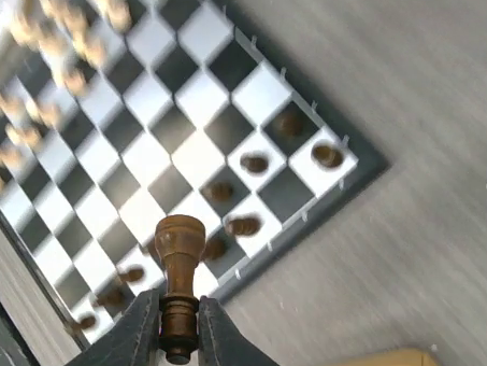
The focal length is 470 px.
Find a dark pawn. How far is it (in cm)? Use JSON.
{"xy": [243, 226], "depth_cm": 33.2}
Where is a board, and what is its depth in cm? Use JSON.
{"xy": [192, 102], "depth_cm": 34.5}
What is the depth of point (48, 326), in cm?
44.0
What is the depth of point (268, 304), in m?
0.348
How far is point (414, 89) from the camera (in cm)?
29.8
